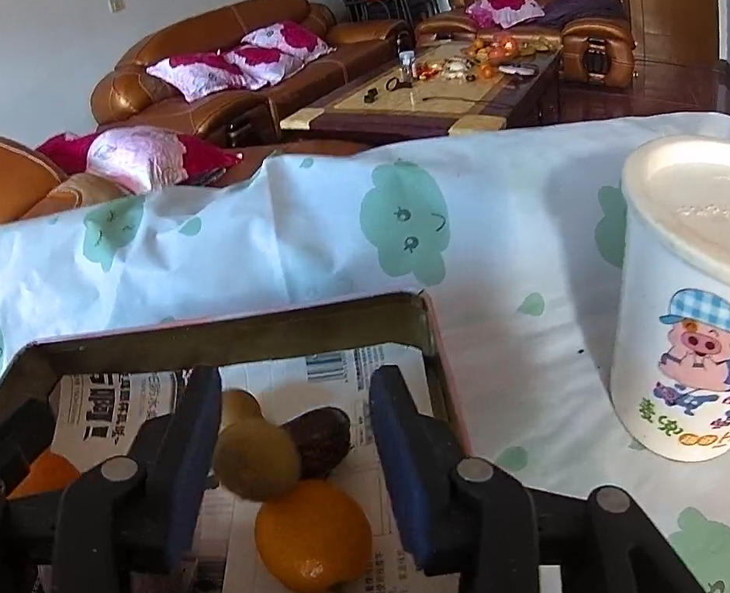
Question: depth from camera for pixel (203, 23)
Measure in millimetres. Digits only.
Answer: 2489

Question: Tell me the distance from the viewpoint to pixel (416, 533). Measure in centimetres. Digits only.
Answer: 7

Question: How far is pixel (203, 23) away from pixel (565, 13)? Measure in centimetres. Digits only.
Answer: 246

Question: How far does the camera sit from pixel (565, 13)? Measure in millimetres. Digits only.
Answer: 2673

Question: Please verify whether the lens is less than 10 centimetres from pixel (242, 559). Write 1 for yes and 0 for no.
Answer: 0

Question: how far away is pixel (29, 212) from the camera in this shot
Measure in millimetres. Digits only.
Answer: 952

